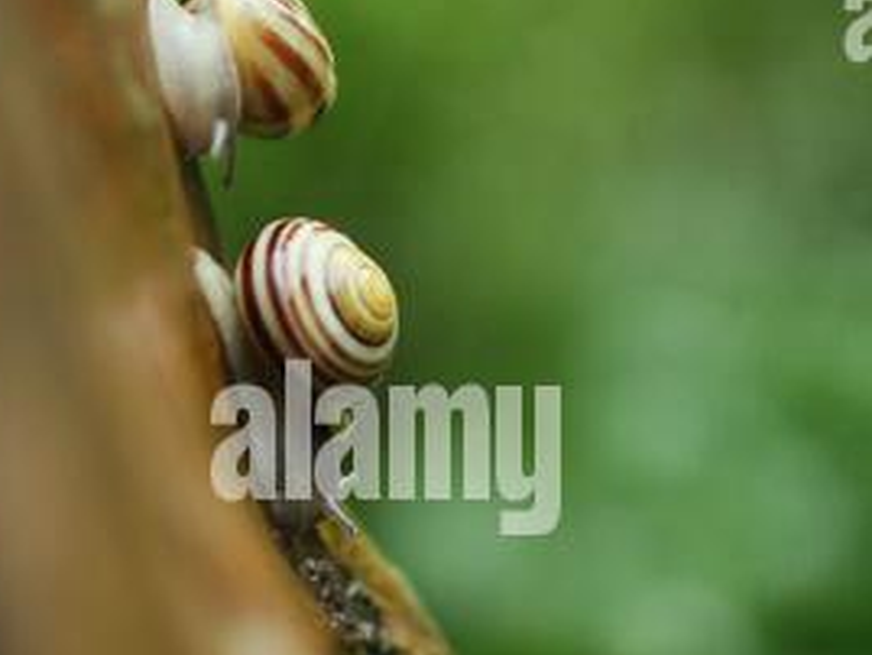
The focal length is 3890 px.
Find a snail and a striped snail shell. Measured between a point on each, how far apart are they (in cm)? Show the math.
Snail: at (299, 325), depth ≈ 44.1 cm
Striped snail shell: at (267, 50), depth ≈ 45.1 cm
Difference in the image plane ≈ 3.3 cm
Depth difference = 45.1 - 44.1 = 1.0 cm
Distance = sqrt(difference in the image plane^2 + depth difference^2) = sqrt(3.3^2 + 1.0^2) = 3.4 cm
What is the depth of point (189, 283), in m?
0.44
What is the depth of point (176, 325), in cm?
43.5
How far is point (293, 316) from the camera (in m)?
0.44
